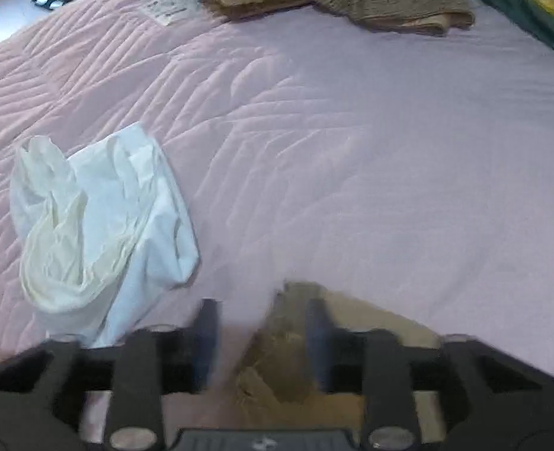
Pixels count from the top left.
How much further from the lens than the spot at pixel [223, 168] is the spot at pixel [3, 6]? Tell me briefly.

About 1.122 meters.

Could you estimate how much farther the spot at pixel [323, 29] is from the camera than the spot at pixel [125, 189]? Tell me briefly.

Close to 0.182 meters.

closer to camera: the spot at pixel [482, 224] or the spot at pixel [23, 31]? Answer in a sentence.

That's the spot at pixel [482, 224].

